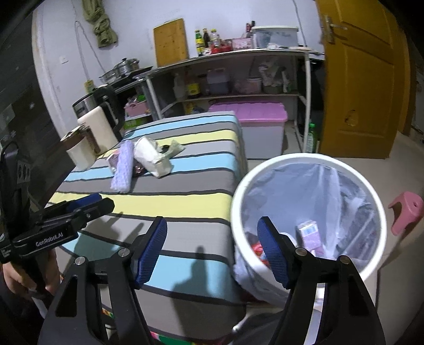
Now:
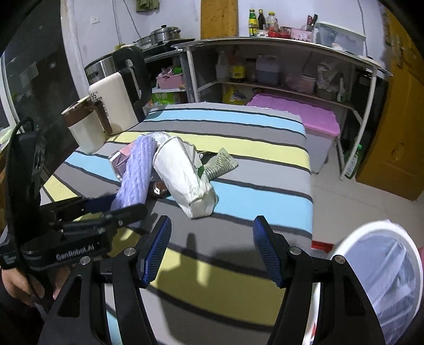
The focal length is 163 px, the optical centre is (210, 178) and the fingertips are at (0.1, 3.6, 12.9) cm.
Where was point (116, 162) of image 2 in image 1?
[111, 159]
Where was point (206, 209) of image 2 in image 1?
[165, 169]
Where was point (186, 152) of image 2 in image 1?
[152, 144]
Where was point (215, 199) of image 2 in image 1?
[171, 166]
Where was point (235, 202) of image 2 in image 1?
[183, 165]
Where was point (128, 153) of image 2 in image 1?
[118, 152]
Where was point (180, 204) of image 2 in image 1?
[152, 171]
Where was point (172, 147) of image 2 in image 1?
[142, 142]
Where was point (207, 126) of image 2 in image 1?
[166, 133]
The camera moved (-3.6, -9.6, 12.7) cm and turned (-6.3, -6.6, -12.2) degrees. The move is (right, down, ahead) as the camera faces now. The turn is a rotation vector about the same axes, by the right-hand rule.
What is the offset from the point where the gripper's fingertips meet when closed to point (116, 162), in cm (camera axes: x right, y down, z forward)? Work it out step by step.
Same point in image 1: (111, 159)
Lens distortion: too large to triangulate
Depth by eye: about 19.3 cm
Right of the camera: about -12.7 cm
Down from the camera: about -2.1 cm
Offset = (right, down, depth) - fingertips = (-12.7, -2.1, 19.3) - (0.1, 3.6, 12.9) = (-12.8, -5.7, 6.4) cm
If I closed now, would that point be between the fingertips? no
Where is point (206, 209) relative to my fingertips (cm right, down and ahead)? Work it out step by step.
Same point in image 1: (165, 169)
Lens distortion: small
Without the rotation = (165, 169) rotated by (6.3, 6.6, 12.2) degrees = (189, 144)
Shift in y = 144 - 209 = -65 px
Pixels from centre = 144 - 178 = -34 px
Depth = (focal length * move down - pixels from centre * move ahead) / shift = (163 * (-9.6) - (-34) * 12.7) / (-65) = (-1564.8 - (-431.8)) / (-65) = -1133 / (-65) = 17.4 cm
Right of the camera = (x - centre x) * depth / focal length = (206 - 210) * 17.4 / 163 = -0.4 cm
Down from the camera = (y - centre y) * depth / focal length = (209 - 178) * 17.4 / 163 = 3.3 cm
Offset = (right, down, depth) - fingertips = (-0.4, 3.3, 17.4) - (0.1, 3.6, 12.9) = (-0.5, -0.3, 4.5) cm
If I closed now, would that point be between the fingertips? no
